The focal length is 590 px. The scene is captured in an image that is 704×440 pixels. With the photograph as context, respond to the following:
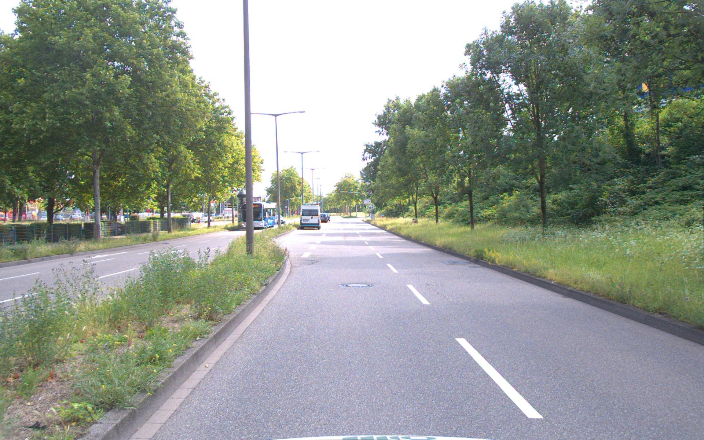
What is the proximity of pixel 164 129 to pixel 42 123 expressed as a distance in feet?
23.3

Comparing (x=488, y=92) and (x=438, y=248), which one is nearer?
(x=488, y=92)

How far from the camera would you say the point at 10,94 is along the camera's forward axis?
113ft

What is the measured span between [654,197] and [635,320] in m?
16.0

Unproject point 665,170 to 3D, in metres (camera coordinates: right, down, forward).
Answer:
(14.04, -1.99, 27.01)

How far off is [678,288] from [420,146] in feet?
101

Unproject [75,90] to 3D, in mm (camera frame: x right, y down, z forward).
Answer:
(-15985, -6813, 33544)

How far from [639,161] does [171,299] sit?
99.8 ft

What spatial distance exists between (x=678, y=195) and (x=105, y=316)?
22.9 metres

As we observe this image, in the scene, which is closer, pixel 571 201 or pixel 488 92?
pixel 488 92

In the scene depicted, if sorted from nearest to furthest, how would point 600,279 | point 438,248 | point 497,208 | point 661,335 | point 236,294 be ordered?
point 661,335, point 236,294, point 600,279, point 438,248, point 497,208

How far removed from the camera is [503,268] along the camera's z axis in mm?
16957

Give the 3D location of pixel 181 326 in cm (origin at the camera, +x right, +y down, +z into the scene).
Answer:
(-186, 110, 624)

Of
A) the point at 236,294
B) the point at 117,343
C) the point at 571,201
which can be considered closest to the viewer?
the point at 117,343

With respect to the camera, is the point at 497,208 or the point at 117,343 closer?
the point at 117,343

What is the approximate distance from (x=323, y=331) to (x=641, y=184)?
989 inches

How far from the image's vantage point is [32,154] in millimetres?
31402

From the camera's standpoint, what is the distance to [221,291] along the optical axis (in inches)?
342

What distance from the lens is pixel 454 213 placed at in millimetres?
59330

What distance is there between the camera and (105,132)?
3503 centimetres

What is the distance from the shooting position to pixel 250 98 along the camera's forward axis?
61.0 ft

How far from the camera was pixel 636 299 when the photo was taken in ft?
32.0

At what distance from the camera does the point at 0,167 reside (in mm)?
36686
